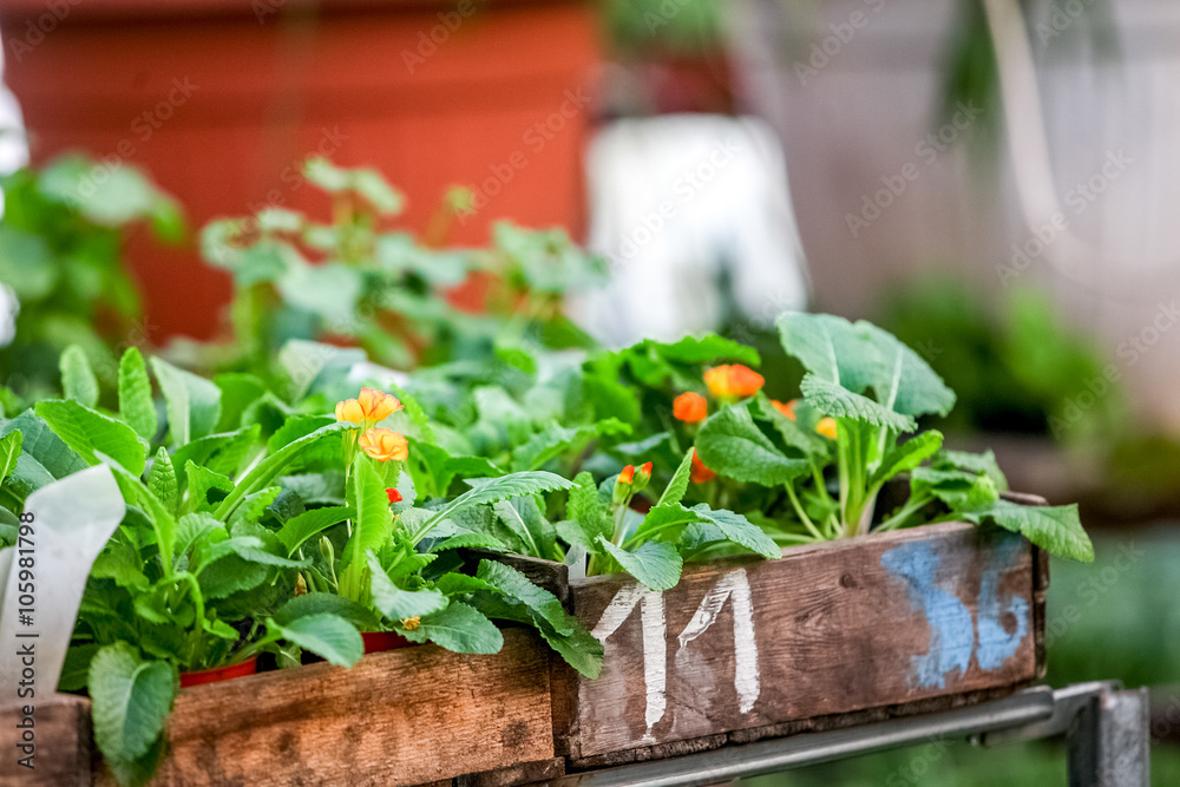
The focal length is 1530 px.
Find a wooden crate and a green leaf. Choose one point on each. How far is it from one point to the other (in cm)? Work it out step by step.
Wooden crate: pixel (801, 640), depth ≈ 94.1 cm
Green leaf: pixel (498, 493), depth ≈ 86.9 cm
Offset in the image plane ≈ 20.5 cm
Depth offset = 94.1 − 86.9 = 7.2 cm
Total distance = √(offset in the image plane² + depth offset²) = √(20.5² + 7.2²) = 21.7 cm
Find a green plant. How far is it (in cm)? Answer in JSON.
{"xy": [866, 444], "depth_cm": 100.9}
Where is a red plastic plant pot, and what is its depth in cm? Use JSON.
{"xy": [220, 674], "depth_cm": 82.5}
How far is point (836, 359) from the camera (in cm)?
102.0
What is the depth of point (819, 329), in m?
1.029
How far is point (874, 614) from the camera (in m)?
0.961
